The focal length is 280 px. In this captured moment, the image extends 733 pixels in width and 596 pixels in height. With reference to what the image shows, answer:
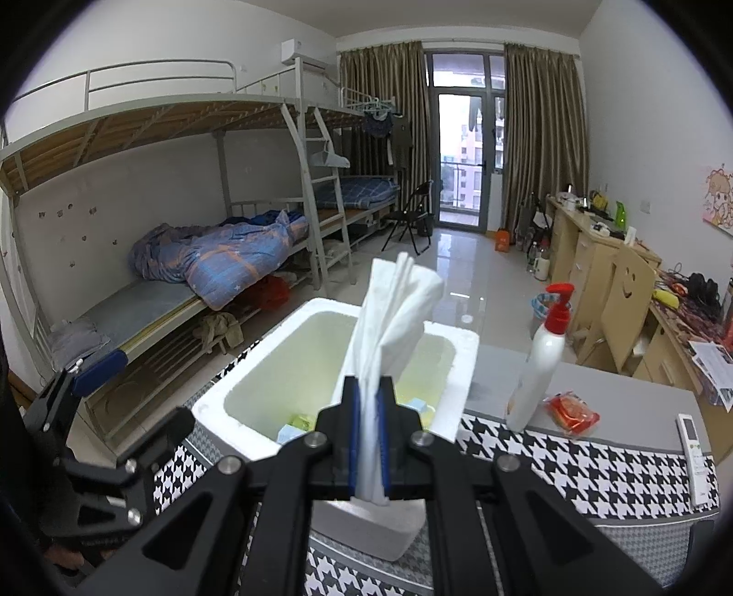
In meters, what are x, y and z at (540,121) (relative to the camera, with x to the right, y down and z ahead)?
(2.086, -2.302, 2.307)

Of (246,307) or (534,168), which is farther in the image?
(534,168)

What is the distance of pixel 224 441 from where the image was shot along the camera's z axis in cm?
14.8

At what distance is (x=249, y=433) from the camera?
6.07 inches

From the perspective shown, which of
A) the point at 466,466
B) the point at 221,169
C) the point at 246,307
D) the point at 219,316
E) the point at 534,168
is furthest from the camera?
the point at 534,168

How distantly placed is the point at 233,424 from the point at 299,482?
125 mm

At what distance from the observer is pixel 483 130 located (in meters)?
2.836

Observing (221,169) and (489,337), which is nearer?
(489,337)

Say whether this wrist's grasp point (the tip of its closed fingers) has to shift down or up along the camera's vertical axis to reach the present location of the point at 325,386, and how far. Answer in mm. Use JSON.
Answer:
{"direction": "down", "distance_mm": 47}

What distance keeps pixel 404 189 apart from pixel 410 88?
1.455 meters

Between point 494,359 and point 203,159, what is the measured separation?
8.511 ft

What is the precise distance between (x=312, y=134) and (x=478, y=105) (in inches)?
85.66

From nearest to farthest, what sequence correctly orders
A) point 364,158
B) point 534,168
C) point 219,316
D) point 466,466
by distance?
point 466,466 < point 219,316 < point 534,168 < point 364,158

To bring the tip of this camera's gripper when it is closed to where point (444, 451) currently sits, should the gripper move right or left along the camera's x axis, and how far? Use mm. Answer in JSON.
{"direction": "right", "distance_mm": 21}

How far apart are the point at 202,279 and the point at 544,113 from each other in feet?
12.486

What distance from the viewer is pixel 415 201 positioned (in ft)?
10.085

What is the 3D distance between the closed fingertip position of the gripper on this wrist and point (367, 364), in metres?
0.020

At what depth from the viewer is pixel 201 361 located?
4.951ft

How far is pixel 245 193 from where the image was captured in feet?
7.958

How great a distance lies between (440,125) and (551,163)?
1543 millimetres

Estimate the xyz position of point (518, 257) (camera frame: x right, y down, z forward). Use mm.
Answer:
(1716, -630, 2820)

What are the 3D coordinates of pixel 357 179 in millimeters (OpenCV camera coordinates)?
(-125, -1751, 3387)

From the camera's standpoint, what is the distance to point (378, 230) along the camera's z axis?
11.436ft

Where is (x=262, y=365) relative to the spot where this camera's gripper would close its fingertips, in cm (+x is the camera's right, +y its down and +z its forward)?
(-8.6, 0.6, 8.7)

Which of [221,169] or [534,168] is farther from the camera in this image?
[534,168]

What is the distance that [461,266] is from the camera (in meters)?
2.602

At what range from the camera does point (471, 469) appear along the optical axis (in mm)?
68
